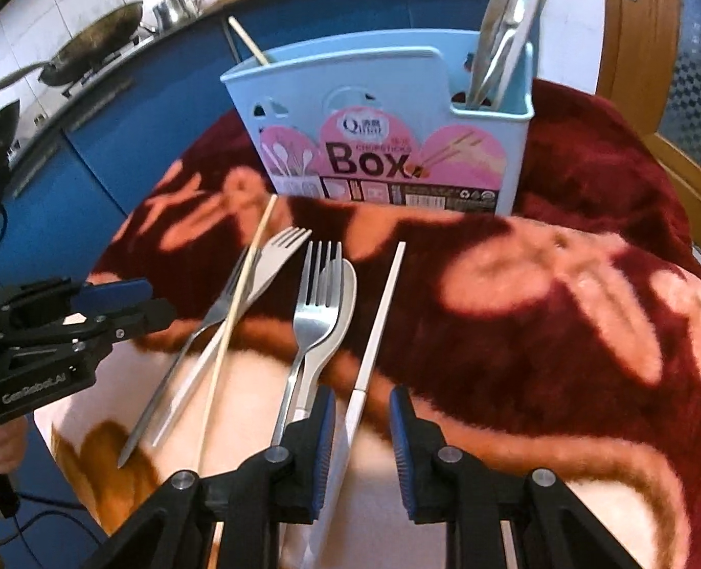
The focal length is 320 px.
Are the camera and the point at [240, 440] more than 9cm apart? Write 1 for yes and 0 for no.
1
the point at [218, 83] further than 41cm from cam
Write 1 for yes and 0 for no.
1
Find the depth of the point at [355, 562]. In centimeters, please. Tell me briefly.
Approximately 9.3cm.
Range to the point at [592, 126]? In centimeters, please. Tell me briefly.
About 22.7cm.
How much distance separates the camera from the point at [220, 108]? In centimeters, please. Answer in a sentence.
The point at [220, 108] sits about 55.8cm away.
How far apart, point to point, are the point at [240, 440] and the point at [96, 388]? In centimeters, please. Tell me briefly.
approx 15.0cm
